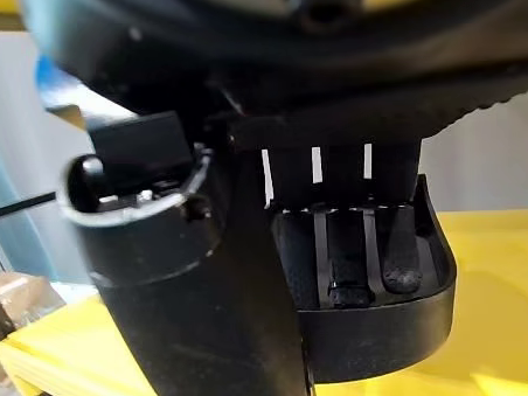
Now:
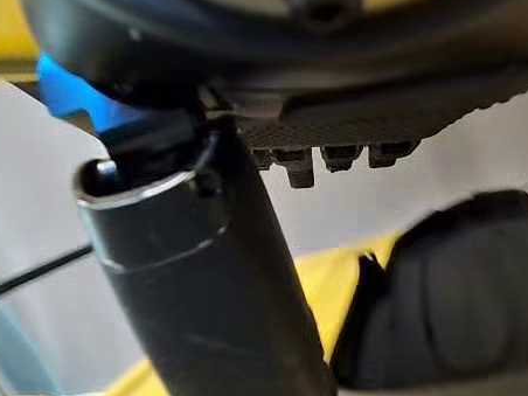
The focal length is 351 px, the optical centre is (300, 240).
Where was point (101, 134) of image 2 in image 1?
on the gripper
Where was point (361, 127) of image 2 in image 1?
on the gripper
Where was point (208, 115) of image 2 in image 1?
on the gripper
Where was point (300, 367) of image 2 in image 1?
on the gripper
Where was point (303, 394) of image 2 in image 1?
on the gripper
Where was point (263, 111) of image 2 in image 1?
on the gripper
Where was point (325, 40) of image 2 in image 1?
on the gripper
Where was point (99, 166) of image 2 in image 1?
on the gripper
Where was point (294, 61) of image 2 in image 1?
on the gripper
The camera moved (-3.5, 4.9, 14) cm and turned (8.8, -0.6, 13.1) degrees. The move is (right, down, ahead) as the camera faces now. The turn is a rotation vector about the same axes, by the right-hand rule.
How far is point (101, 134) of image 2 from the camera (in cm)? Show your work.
Match in image 1: it moves with the camera, so can't triangulate
Depth ≈ 5.3 cm
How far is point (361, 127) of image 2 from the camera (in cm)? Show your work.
Match in image 1: it moves with the camera, so can't triangulate
Depth ≈ 6.9 cm
